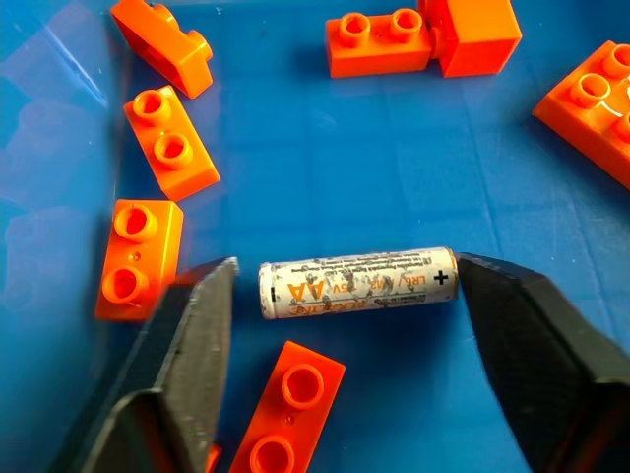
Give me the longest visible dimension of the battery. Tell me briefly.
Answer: Probably 1.9 in.
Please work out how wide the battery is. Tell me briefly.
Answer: Roughly 0.5 in.
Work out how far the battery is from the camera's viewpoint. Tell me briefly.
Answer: Around 3.8 in.
